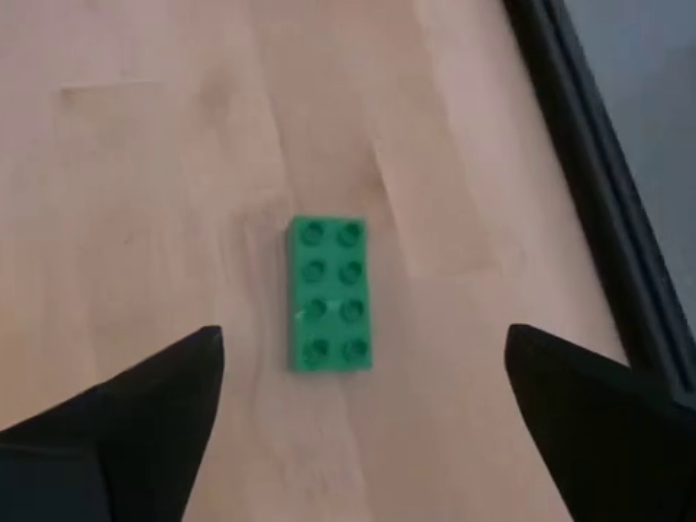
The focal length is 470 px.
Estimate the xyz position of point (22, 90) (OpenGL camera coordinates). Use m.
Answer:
(-0.131, 0.068, -0.178)

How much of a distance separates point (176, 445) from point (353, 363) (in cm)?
10.1

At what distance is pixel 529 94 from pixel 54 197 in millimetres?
240

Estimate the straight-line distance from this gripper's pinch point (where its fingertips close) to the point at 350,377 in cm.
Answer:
8.8

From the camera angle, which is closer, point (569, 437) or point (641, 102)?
point (569, 437)

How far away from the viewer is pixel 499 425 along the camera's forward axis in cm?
20.8

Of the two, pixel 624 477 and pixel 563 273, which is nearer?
pixel 624 477

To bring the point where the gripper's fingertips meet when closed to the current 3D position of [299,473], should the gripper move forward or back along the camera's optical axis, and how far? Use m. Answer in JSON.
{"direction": "forward", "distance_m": 0.068}

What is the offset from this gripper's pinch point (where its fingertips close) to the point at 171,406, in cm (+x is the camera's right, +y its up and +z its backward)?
(-3.3, -0.5, 3.4)

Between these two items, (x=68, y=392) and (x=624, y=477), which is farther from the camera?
(x=68, y=392)

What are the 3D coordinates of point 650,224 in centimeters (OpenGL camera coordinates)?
(15.0, 1.8, -24.2)

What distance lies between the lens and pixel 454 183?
232 millimetres

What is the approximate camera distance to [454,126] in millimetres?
240

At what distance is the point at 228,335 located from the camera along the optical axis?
182 mm

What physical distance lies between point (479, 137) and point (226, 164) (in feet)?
0.424

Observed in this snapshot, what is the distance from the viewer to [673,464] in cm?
6.4

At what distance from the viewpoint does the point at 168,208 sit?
0.186 metres

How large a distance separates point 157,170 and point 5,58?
75mm

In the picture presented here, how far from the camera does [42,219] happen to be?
0.556 feet

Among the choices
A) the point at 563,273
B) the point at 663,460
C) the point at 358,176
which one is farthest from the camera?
the point at 563,273

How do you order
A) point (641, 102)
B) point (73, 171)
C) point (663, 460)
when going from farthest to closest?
point (641, 102), point (73, 171), point (663, 460)

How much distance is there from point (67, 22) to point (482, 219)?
0.206 metres

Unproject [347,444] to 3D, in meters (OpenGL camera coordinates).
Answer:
(-0.001, -0.073, -0.186)

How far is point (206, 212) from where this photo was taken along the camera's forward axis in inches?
7.51

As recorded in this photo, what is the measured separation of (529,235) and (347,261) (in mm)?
108

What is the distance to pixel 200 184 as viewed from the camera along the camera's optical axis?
19.2cm

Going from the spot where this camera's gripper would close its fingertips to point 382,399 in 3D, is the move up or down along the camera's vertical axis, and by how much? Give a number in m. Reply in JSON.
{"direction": "down", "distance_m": 0.038}
